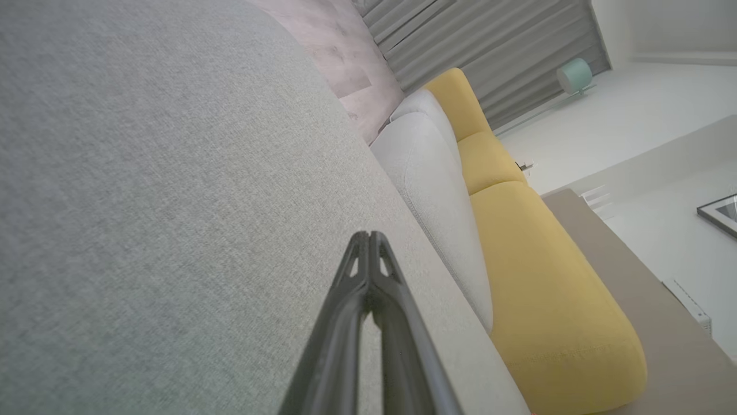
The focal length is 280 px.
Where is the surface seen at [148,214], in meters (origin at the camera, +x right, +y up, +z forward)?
(-0.105, 0.003, 0.131)

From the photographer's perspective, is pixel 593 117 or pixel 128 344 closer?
pixel 128 344

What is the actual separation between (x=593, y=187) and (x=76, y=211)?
2223mm

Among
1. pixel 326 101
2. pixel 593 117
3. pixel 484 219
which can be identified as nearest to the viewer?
pixel 326 101

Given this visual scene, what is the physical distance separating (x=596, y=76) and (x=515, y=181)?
8.379 feet

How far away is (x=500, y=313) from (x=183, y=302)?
3.141 ft

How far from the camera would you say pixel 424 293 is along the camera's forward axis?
33.8 cm

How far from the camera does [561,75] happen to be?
2.737 metres

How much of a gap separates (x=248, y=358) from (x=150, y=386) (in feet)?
0.141

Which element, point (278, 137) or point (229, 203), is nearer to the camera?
point (229, 203)

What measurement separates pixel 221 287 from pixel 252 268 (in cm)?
2.1

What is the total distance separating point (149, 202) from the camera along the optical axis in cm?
13.4

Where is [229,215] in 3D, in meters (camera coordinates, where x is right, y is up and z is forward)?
(-0.082, 0.003, 0.165)

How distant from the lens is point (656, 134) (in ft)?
5.362

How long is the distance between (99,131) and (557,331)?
971mm

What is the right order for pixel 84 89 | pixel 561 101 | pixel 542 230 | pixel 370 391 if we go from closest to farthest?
1. pixel 84 89
2. pixel 370 391
3. pixel 542 230
4. pixel 561 101

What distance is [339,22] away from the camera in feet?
7.086

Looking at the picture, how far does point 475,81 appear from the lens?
3251 mm

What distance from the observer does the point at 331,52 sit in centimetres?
168.9

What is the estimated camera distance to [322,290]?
20.0cm

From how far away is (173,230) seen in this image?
13.7 centimetres

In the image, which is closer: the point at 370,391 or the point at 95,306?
the point at 95,306

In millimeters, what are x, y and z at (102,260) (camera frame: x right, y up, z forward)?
(-109, -17, 111)
